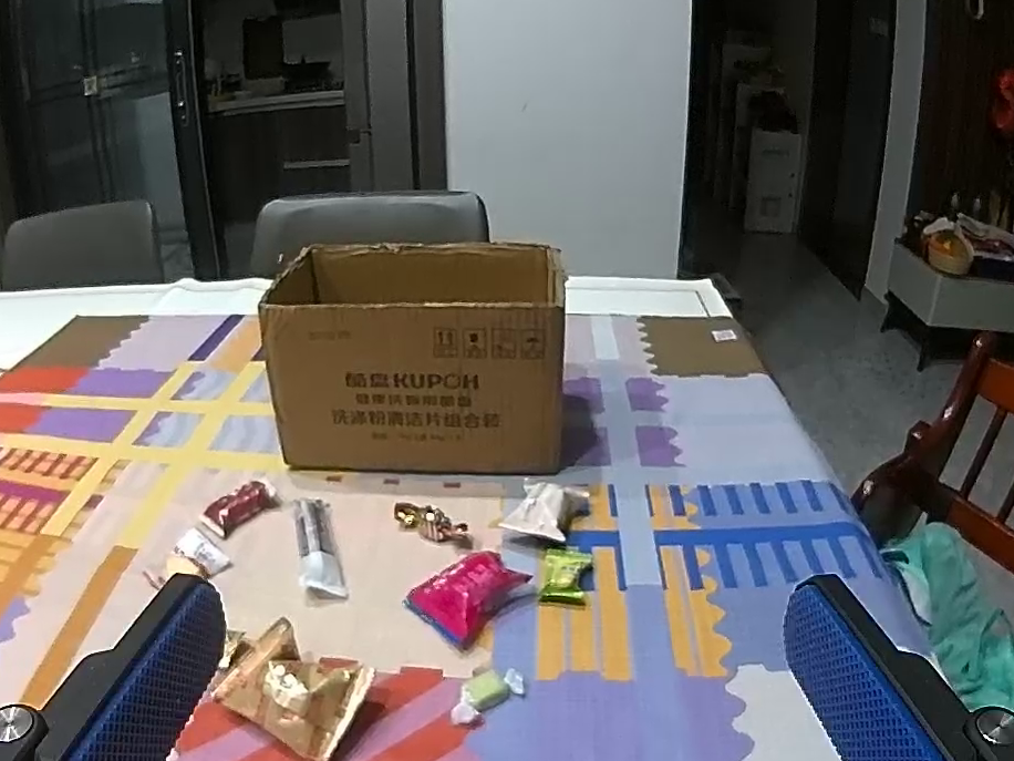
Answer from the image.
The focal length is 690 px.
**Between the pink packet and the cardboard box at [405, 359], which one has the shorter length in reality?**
The pink packet

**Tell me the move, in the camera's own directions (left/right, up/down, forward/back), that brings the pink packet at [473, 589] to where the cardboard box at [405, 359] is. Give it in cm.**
Left 5.4 cm / up 14.5 cm / forward 9.5 cm

